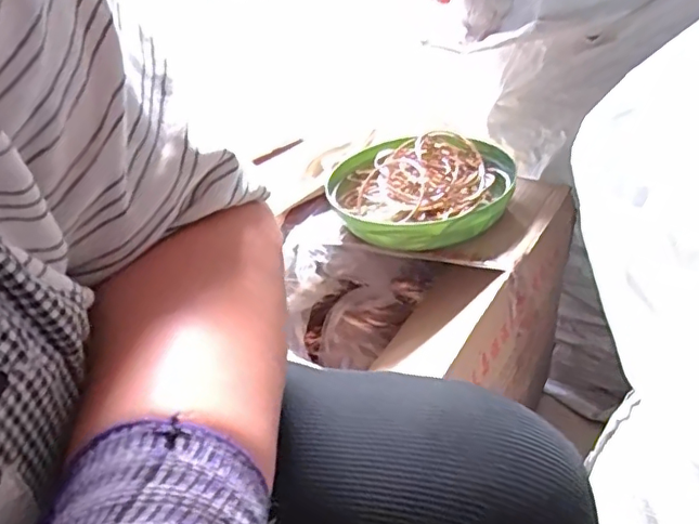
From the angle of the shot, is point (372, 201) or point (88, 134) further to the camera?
point (372, 201)

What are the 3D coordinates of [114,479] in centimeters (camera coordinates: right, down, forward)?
(-6.4, 5.9, 17.5)

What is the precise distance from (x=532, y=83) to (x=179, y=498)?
730 millimetres

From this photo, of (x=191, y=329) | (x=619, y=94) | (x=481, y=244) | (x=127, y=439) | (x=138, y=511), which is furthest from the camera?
(x=481, y=244)

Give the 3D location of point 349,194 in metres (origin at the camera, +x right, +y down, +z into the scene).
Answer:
(0.001, -0.086, 0.799)

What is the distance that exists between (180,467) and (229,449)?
18mm

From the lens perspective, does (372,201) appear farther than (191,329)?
Yes

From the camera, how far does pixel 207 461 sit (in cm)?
18.8

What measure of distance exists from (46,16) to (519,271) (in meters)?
0.52

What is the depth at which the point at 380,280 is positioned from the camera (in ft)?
2.77

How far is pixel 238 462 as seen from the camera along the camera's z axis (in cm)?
19.6

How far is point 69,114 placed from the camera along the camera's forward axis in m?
0.22

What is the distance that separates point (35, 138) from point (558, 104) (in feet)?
2.27

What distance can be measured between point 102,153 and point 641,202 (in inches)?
13.74

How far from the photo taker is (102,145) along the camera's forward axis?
234 millimetres

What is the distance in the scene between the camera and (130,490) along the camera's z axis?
0.560 ft

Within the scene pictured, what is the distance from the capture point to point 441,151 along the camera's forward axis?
0.74 m

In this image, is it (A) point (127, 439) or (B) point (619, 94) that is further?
(B) point (619, 94)

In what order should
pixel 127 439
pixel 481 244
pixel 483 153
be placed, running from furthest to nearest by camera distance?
1. pixel 483 153
2. pixel 481 244
3. pixel 127 439

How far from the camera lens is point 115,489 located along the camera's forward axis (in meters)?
0.17

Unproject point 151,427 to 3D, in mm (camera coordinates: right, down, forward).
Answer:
(-59, 49, 190)

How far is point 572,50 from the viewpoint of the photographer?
0.75 metres

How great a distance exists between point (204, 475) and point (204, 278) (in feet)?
0.31
